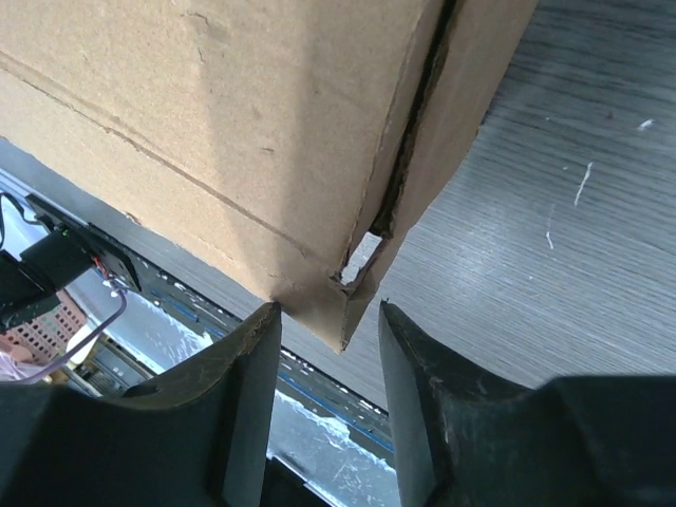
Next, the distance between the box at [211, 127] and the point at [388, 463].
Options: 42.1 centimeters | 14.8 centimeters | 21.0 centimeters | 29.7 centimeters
42.1 centimeters
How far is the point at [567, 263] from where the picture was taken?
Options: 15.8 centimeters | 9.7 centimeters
15.8 centimeters
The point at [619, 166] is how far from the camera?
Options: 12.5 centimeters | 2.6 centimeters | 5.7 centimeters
12.5 centimeters
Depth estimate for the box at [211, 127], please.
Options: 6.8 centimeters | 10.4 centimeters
10.4 centimeters
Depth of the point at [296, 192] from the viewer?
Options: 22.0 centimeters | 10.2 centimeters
10.2 centimeters
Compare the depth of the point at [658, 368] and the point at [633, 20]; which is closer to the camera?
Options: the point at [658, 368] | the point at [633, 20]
the point at [633, 20]
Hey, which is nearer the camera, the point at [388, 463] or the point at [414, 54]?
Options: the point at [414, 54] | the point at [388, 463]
the point at [414, 54]
